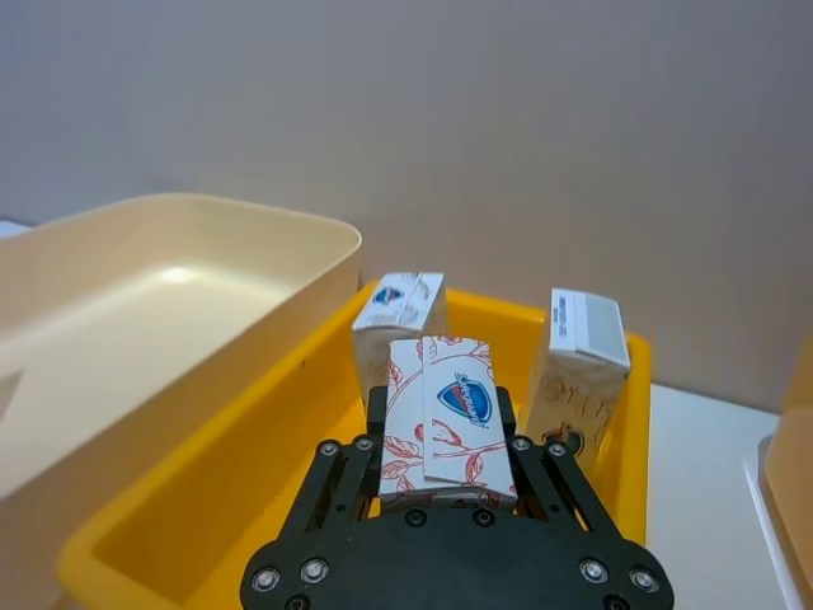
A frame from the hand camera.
[request] Between the large yellow bin at (170, 545) and the blue-red logo at (464, 394), how far is it in cm? Just the number.
[reply] 14
